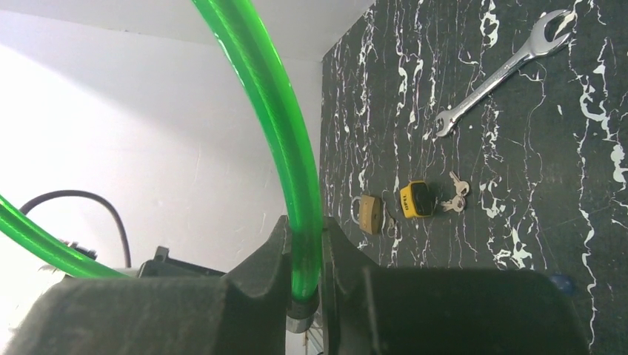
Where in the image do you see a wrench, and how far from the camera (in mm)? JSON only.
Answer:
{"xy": [496, 74], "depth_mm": 343}

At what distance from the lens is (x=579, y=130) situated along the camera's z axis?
0.267 metres

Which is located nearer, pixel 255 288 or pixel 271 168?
pixel 255 288

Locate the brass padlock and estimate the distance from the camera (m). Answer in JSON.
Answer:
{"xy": [369, 214], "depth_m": 0.571}

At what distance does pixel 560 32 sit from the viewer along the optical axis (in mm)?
284

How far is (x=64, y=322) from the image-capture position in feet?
0.101

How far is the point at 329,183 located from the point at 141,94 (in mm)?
524

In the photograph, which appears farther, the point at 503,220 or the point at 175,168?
the point at 175,168

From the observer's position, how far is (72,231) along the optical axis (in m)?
0.756

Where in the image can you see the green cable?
[274, 111]

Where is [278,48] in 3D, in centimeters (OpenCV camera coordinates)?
(-9.7, -35.8, 86.6)

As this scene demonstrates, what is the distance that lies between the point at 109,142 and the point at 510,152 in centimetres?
83.8

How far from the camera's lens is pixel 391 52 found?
0.558 metres

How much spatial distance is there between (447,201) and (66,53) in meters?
0.894

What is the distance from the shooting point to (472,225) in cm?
37.3

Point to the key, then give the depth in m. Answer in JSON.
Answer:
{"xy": [461, 188], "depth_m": 0.388}

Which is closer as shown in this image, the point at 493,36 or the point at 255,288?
the point at 255,288

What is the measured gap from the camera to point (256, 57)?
3.74 inches

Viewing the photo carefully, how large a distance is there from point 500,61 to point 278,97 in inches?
13.41

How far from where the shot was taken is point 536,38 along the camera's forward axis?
0.987 feet

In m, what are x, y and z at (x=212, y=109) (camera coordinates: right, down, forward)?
(-0.273, -0.190, 0.856)
